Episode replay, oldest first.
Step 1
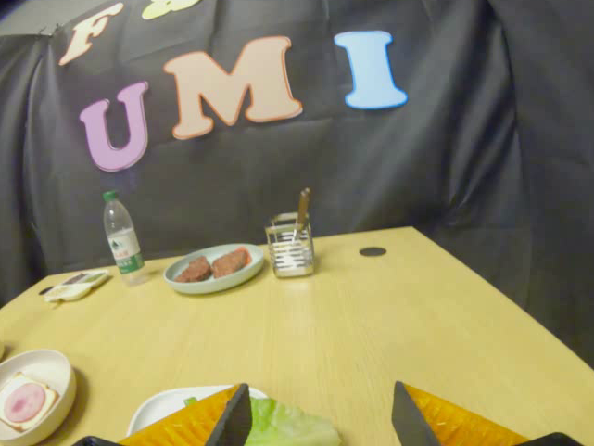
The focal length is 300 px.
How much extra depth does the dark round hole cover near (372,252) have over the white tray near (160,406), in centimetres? Around 40.6 cm deeper.
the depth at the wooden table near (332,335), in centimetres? Close to 35.4 cm.
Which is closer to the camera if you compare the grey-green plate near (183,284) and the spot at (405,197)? The nearer one is the grey-green plate near (183,284).
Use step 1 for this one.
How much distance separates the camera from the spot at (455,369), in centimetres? Approximately 24.5 cm.
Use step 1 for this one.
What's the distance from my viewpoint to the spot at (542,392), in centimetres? Around 17.1 cm.
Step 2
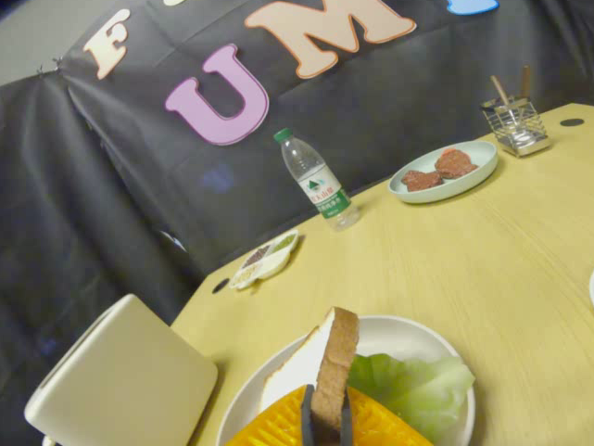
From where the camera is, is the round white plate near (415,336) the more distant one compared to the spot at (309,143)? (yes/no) no
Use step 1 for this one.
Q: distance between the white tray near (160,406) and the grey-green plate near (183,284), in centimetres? I'd say 32.0 cm.
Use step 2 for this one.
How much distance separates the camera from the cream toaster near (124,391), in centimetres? 22.9 cm, roughly.
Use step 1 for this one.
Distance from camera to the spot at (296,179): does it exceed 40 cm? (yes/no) yes
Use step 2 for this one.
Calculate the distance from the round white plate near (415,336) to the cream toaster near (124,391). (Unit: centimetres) approx 29.2 cm
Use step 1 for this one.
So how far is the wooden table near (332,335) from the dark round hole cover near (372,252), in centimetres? Estimated: 31.9 cm.
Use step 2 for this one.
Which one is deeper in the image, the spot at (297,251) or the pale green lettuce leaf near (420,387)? Farther: the spot at (297,251)
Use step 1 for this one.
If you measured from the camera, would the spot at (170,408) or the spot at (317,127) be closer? The nearer one is the spot at (170,408).
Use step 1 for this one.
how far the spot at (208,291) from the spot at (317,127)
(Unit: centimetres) approx 59.7 cm
